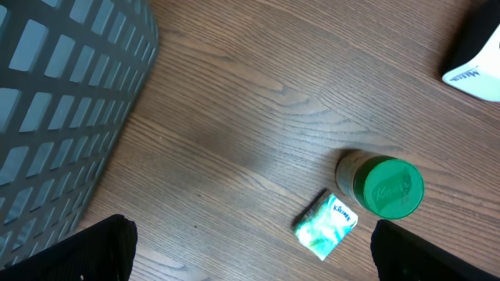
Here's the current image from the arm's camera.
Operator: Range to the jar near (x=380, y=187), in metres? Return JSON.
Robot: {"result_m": 0.264}
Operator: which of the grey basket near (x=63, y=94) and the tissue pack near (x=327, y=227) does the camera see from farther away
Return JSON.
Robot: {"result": "tissue pack"}
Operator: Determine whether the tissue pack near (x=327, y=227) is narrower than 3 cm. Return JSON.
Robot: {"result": false}
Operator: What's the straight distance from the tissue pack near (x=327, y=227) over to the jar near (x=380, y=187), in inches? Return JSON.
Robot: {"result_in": 3.6}
